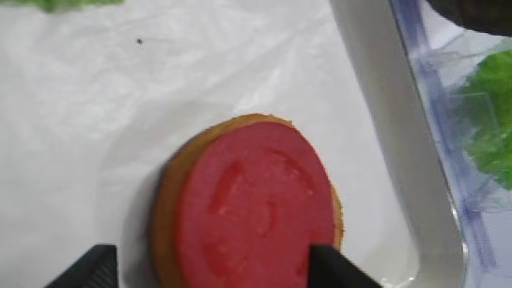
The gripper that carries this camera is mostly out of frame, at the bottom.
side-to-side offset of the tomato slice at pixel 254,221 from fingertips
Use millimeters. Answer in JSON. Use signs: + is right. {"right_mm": 16}
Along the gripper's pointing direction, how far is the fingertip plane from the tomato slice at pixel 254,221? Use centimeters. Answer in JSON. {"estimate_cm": 6.1}
